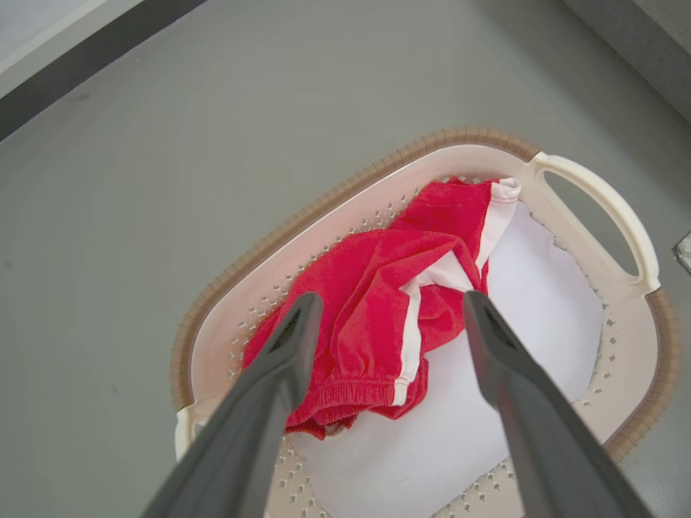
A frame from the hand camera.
pixel (47, 401) camera distance ... 15.9 inches.
closer to camera (pixel (129, 364) vs pixel (598, 275)) ... Pixel (598, 275).
nearer the camera, pixel (327, 268) or pixel (101, 217) ... Pixel (327, 268).
straight-line distance pixel (598, 275) to pixel (101, 217) ... 20.7 inches.
pixel (254, 329) distance from viewpoint ... 11.7 inches.
spatial distance pixel (47, 401) to pixel (254, 329) ... 11.5 inches.
